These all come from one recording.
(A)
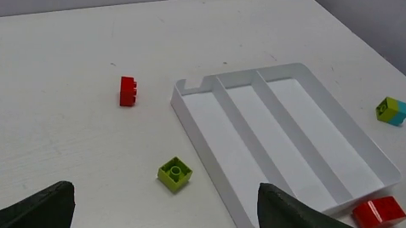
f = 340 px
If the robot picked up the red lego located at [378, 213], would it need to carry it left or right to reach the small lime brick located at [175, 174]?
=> left
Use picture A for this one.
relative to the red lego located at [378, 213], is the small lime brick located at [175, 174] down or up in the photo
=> up
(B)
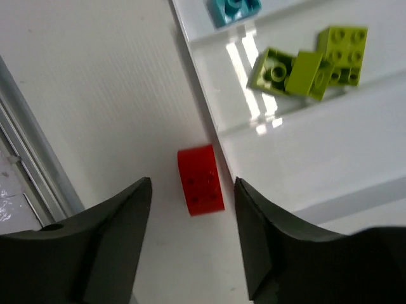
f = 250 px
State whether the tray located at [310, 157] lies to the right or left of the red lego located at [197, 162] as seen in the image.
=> right
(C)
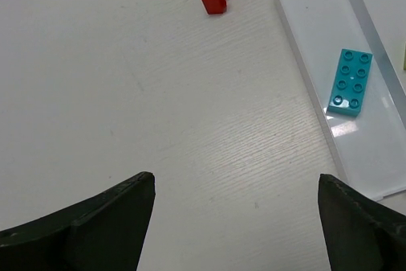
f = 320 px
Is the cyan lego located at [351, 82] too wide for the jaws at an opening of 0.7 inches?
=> yes
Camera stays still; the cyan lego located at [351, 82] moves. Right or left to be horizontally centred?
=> left
